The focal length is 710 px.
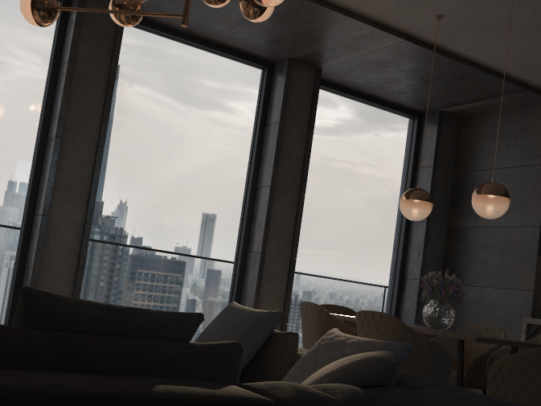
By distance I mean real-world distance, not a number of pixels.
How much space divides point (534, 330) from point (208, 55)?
12.5 feet

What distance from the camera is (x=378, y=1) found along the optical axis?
520 centimetres

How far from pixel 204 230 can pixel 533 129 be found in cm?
329

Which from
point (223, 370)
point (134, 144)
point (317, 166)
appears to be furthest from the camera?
point (317, 166)

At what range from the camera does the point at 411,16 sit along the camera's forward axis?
5371mm

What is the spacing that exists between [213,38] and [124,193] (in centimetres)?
159

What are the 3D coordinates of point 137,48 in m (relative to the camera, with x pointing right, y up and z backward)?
(-1.13, 1.30, -6.11)

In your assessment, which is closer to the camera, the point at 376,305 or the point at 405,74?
the point at 405,74

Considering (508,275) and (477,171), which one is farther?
(477,171)

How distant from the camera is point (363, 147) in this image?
7317mm

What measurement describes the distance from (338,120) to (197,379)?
17.7ft

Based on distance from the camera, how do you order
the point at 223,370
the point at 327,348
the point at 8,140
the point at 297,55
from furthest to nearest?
the point at 297,55
the point at 8,140
the point at 327,348
the point at 223,370

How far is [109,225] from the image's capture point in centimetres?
592

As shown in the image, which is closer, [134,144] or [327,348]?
[327,348]

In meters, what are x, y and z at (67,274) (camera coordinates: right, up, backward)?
(-1.55, -0.55, -5.46)

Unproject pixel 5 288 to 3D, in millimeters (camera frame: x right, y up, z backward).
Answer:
(-2029, -654, -5479)

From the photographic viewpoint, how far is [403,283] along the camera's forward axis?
7445 mm

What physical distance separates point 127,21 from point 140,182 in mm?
2255

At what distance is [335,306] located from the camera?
5.70 meters

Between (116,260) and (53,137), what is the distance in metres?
1.14

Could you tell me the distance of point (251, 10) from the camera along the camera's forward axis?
380 cm

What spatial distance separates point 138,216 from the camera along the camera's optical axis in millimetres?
6049

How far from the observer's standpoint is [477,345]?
5337 mm
